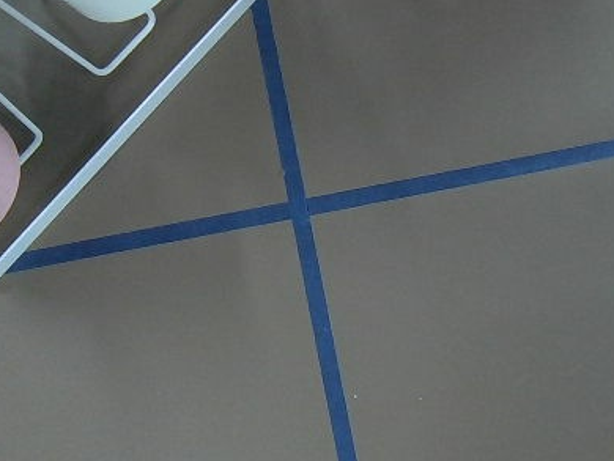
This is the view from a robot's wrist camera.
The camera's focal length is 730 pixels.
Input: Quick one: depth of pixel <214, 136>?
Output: ~42 cm
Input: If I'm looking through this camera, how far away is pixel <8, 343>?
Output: ~42 cm
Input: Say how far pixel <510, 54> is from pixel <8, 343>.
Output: ~32 cm
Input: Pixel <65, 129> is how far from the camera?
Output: ~43 cm
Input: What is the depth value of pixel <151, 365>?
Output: ~41 cm
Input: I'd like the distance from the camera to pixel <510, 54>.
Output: ~42 cm
